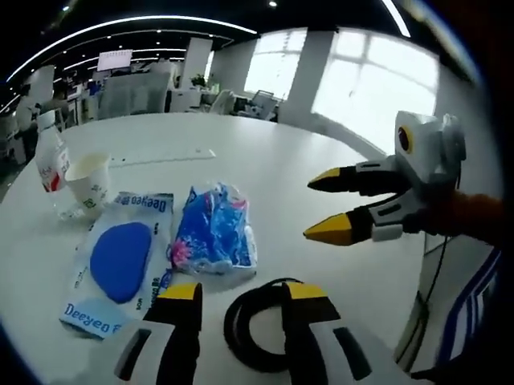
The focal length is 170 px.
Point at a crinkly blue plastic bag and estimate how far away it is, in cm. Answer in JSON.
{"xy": [213, 233], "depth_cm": 20.6}
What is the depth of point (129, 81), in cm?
64.6
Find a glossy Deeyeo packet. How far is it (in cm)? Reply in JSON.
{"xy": [119, 261], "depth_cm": 16.0}
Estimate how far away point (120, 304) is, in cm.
12.6
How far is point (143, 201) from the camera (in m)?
0.232
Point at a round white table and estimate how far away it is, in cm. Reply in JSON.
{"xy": [265, 164], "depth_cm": 42.5}
